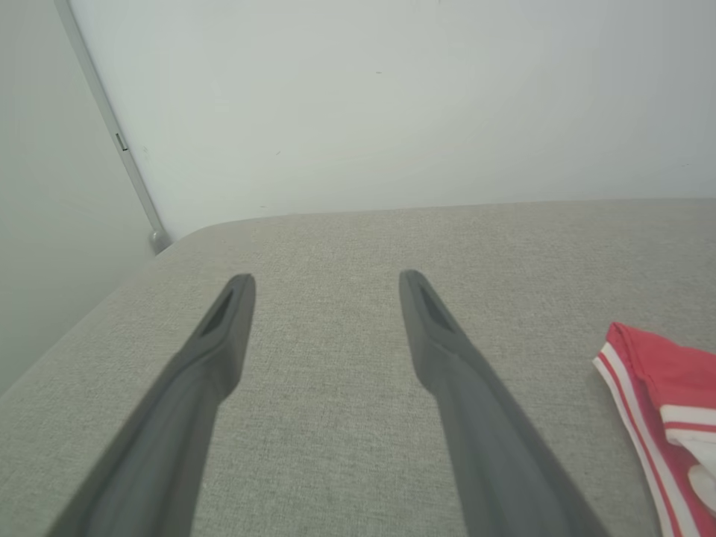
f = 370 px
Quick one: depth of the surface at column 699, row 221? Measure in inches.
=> 14.5 inches.
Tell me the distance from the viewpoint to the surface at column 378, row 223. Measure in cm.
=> 47.2 centimetres.
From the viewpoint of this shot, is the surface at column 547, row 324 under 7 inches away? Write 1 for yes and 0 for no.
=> 0
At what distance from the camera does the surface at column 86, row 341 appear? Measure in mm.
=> 346 millimetres.
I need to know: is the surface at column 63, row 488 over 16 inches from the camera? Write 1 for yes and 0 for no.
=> 0
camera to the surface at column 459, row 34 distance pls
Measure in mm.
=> 549 millimetres.
